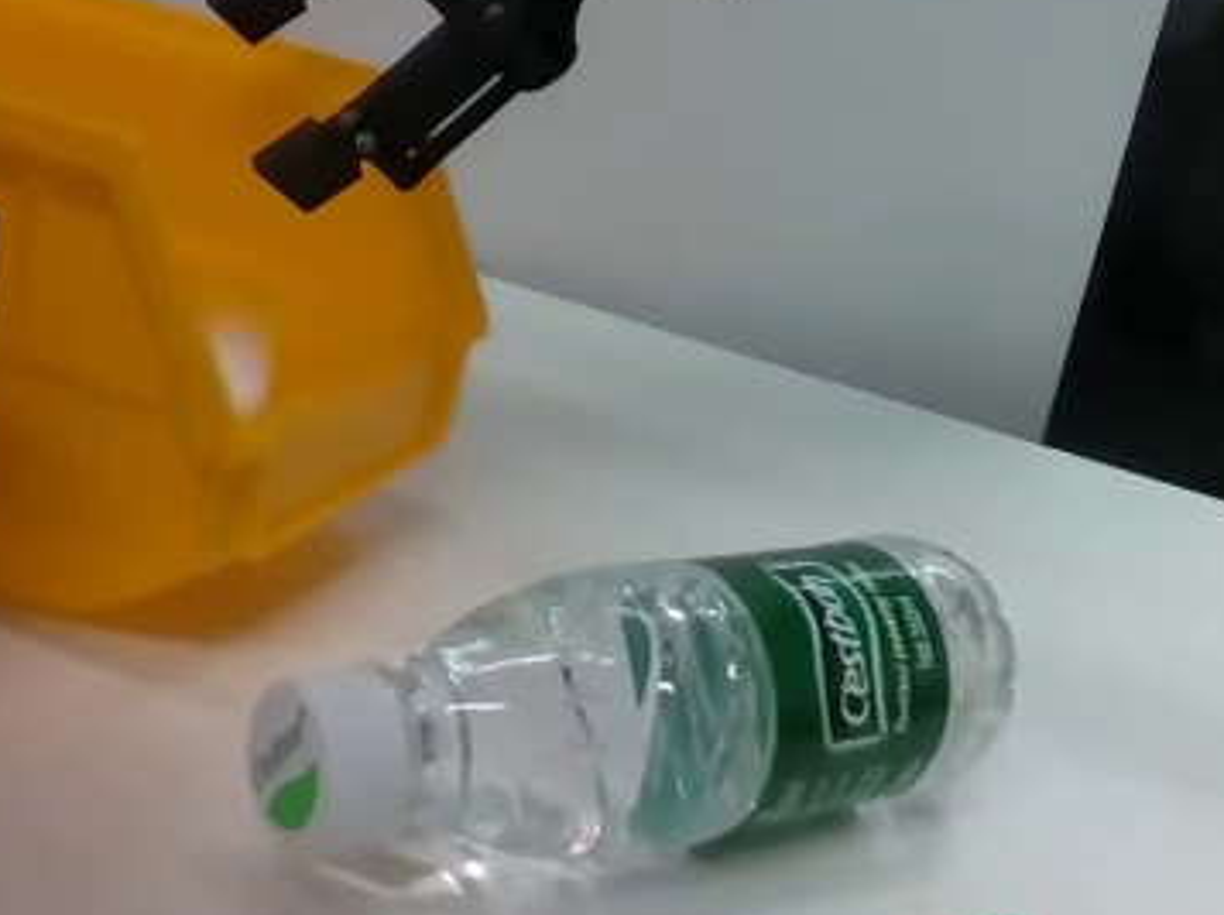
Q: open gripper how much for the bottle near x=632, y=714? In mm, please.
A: Looks like 58 mm.
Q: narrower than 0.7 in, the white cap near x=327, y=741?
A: No.
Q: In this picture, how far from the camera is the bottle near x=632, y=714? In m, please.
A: It's about 0.415 m away.
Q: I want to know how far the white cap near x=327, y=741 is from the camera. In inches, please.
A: Roughly 14.9 in.
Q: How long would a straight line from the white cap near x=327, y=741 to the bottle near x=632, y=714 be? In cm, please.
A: Just about 6.4 cm.
